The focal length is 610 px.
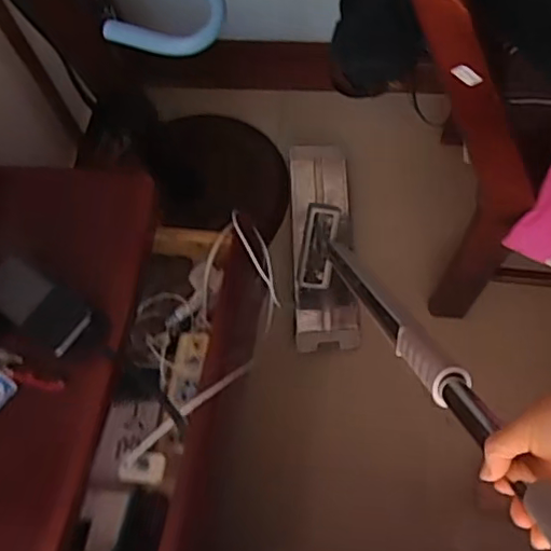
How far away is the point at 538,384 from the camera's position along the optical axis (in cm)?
116.6

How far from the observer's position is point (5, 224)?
0.82 meters

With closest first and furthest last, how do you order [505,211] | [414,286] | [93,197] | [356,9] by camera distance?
[356,9] → [505,211] → [93,197] → [414,286]

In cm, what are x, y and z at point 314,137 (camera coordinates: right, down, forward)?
(8.8, -30.6, 132.5)

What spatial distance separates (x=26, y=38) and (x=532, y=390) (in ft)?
3.61

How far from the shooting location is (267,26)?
128.0 centimetres

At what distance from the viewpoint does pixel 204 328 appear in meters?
0.88

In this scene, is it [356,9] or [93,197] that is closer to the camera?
[356,9]

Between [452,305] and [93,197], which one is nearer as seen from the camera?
[93,197]

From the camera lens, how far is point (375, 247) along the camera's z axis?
55.80 inches

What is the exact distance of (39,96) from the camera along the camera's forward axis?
1186mm

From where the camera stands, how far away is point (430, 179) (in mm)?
1354

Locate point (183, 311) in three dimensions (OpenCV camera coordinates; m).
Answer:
(-0.119, 0.042, 0.917)

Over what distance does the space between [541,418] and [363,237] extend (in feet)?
3.41

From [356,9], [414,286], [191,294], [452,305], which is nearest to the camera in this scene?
[356,9]

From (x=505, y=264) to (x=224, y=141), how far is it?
2.252 ft

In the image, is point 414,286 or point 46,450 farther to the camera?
point 414,286

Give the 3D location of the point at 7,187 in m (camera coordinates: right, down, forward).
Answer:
(-0.324, -0.118, 0.823)

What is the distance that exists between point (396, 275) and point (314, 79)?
1.697 ft

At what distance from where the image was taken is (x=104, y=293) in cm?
86.9

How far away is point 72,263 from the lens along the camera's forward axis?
2.801 ft

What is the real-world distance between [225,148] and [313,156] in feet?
0.62

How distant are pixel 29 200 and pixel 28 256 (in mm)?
69
